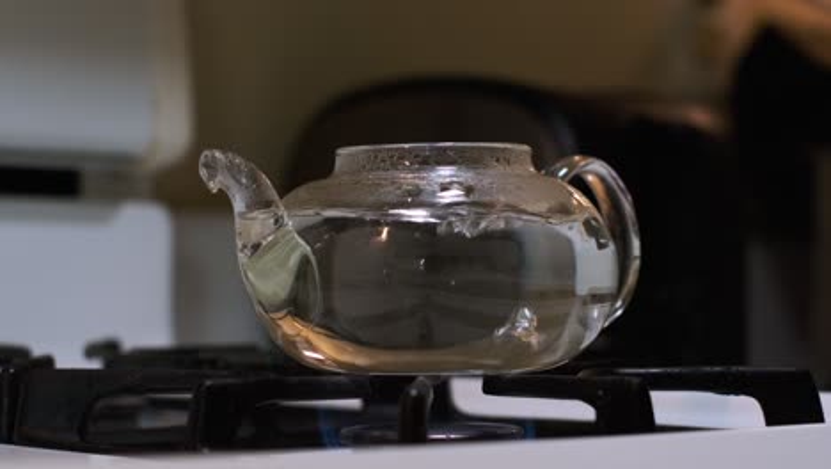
**Actual length of the stove burner at (432, 432), please. Give it in inches. Answer in JSON.**
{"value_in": 2.9}

**Length of the glass teapot at (434, 256) in inches? Answer in JSON.**
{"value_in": 6.5}

**Distance from the glass teapot at (434, 256) to the stove burner at (432, 432) in inches? Answer in JSON.**
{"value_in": 2.8}

**So how far away from us is the teapot handle in this picture in inches? Answer in JSON.**
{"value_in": 38.0}

